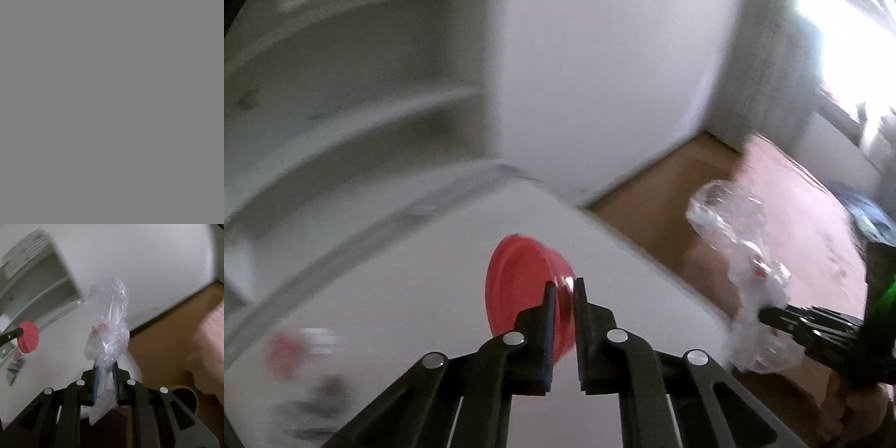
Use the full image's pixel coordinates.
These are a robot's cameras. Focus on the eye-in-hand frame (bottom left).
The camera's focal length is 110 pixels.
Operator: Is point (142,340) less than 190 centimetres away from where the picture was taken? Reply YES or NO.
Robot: YES
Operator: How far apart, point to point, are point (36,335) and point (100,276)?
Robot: Approx. 53.6 centimetres
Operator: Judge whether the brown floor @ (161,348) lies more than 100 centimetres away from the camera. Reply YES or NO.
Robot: NO
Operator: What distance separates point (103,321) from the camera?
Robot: Approx. 12.1 centimetres
